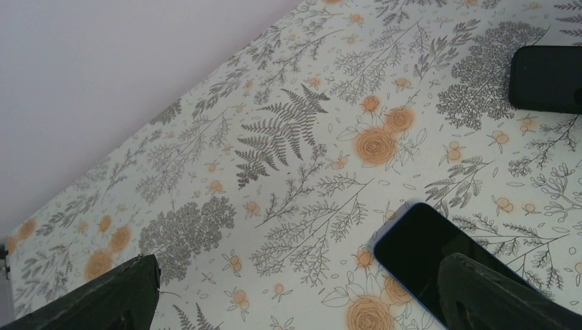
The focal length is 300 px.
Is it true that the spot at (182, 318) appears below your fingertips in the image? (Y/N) Y.
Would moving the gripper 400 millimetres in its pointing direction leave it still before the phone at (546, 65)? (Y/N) N
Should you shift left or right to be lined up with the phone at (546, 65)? I'm going with right.
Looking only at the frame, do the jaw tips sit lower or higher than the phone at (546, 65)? In the frame, the jaw tips appear lower than the phone at (546, 65).
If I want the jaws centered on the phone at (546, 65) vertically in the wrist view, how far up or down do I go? You need 36 millimetres up.
